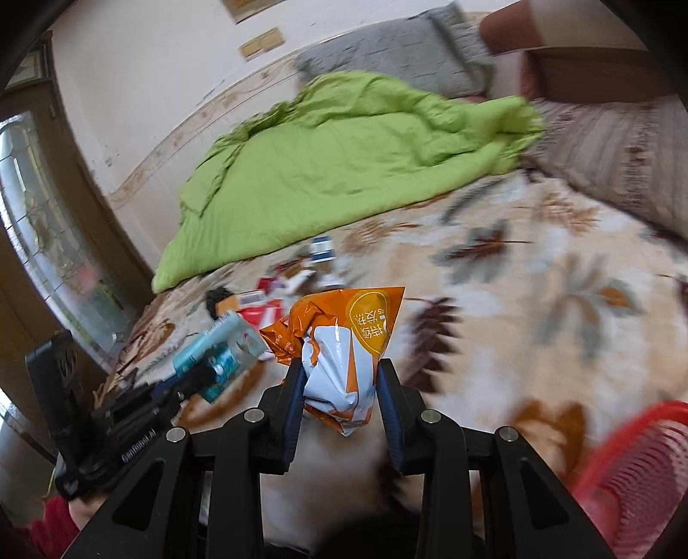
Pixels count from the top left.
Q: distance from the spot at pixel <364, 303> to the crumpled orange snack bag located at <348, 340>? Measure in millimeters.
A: 22 millimeters
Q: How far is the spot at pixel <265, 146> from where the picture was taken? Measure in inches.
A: 27.3 inches
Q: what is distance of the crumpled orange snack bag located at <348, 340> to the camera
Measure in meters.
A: 0.114 meters
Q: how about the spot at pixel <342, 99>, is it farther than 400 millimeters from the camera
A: yes
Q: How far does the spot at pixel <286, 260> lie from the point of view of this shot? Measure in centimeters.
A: 57.8 centimeters
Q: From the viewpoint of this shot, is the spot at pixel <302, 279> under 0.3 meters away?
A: no
